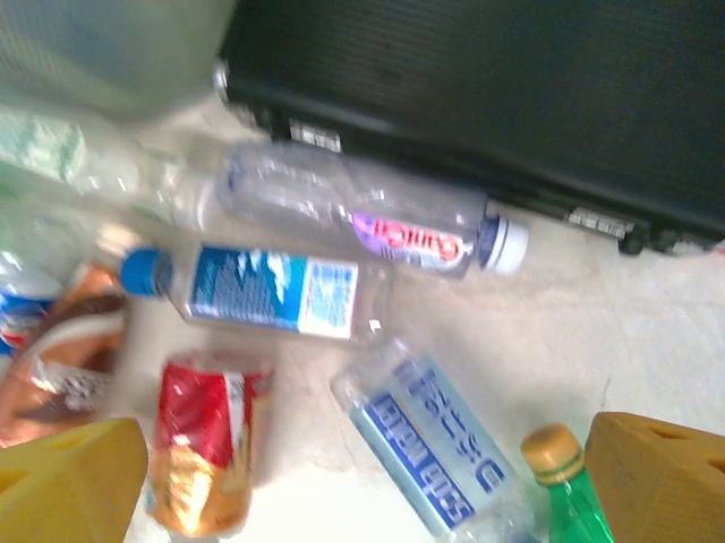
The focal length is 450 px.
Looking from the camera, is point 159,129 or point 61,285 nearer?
point 61,285

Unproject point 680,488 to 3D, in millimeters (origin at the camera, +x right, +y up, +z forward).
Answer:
(50, -33, 68)

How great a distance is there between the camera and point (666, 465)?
0.070 meters

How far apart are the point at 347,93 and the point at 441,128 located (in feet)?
0.177

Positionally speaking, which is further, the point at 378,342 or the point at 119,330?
the point at 119,330

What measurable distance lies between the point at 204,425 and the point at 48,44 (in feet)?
0.672

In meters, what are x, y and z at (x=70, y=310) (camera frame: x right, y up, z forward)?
(-0.171, -0.022, 0.264)

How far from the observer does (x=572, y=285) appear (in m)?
0.283

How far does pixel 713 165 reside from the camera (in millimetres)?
220

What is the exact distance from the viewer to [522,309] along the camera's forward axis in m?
0.284

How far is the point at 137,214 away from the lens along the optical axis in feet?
0.929

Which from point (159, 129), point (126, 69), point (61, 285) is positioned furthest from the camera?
point (159, 129)

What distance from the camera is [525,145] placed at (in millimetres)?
229

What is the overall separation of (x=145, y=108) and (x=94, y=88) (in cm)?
3.6

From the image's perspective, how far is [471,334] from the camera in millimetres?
286

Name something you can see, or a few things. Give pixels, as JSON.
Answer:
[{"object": "purple-labelled clear bottle", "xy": [374, 221]}, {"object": "soda-water bottle", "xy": [436, 447]}]

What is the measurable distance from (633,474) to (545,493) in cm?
22.6

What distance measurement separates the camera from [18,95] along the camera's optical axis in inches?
10.36
